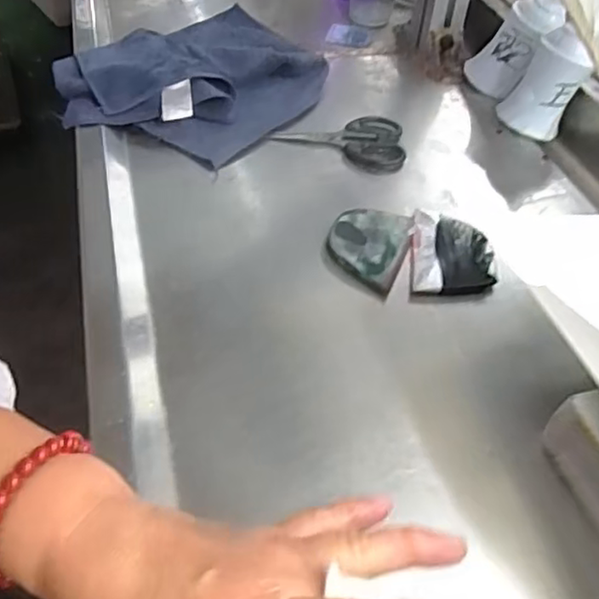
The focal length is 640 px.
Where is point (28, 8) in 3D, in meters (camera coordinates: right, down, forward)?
(-0.936, -1.003, 1.983)

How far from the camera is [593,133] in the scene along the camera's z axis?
64.8cm

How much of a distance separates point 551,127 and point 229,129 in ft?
1.029

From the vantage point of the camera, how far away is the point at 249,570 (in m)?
0.270

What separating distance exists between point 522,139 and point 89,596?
53.7cm

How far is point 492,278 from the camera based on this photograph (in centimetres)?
49.0

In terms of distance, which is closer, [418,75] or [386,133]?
[386,133]

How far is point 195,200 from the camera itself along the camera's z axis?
1.710ft

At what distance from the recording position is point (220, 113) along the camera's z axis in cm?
57.6

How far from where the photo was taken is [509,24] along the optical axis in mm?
621

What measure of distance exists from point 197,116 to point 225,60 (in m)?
0.085

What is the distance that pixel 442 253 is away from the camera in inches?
19.65

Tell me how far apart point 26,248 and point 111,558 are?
105.4 cm

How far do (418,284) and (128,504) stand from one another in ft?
0.863

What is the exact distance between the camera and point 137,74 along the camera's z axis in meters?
0.569

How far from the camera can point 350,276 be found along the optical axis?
485mm

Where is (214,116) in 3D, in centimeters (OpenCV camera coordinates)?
(-8.1, -17.5, 57.6)

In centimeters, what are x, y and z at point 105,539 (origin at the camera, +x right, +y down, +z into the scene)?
(-7.9, 9.1, 27.3)

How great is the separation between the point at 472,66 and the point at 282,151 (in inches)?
9.44
